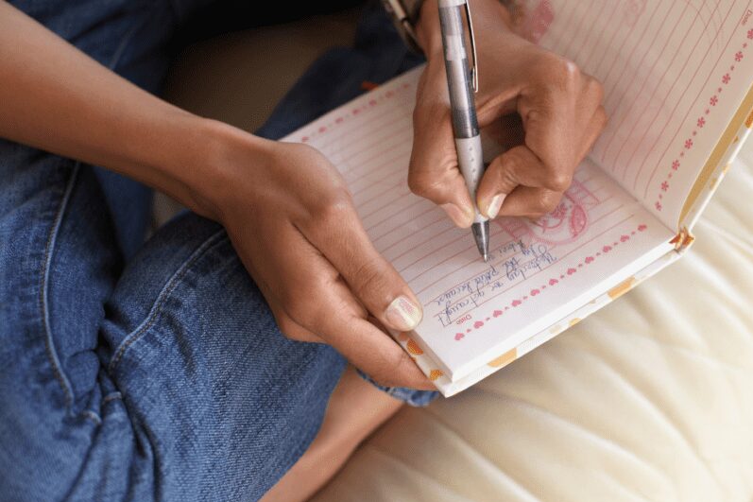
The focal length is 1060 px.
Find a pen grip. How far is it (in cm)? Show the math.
Pixel: (470, 162)
Edges: (468, 138), (475, 200)
Span in pixels = √((475 - 468)² + (200 - 138)²) = 62 px
Physical span ≈ 3.0 cm
Distance from the camera = focal length × physical span / span in pixels = 1060 × 3.0 / 62 = 51.3 cm
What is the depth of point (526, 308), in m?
0.495
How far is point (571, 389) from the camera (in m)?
0.576
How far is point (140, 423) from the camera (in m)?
0.517
